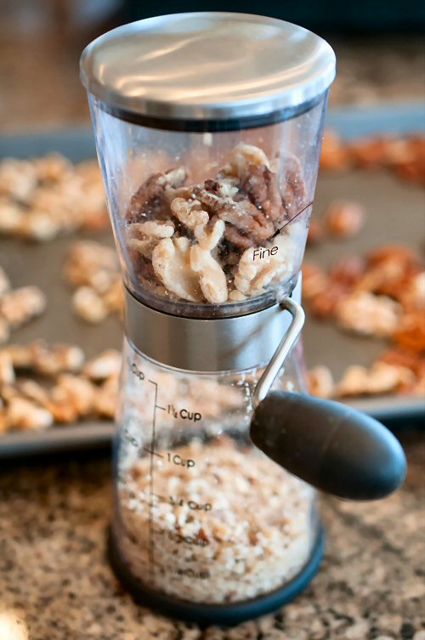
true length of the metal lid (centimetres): 8.7
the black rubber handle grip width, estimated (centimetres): 2.9
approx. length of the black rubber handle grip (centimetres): 5.6
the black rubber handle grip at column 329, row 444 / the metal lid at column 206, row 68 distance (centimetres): 13.5
